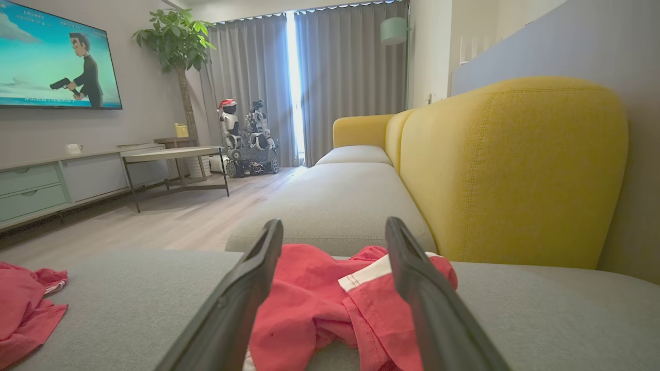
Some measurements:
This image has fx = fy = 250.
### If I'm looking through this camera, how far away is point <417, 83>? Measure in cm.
268.7 centimeters.

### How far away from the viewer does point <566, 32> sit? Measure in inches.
Roughly 24.5 inches.

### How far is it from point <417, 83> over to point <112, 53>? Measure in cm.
Estimated: 311.6 centimeters.

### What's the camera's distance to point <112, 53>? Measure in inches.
That's 95.1 inches.

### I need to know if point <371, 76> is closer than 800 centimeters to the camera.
yes

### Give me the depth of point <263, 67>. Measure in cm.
Estimated at 361.1 centimeters.

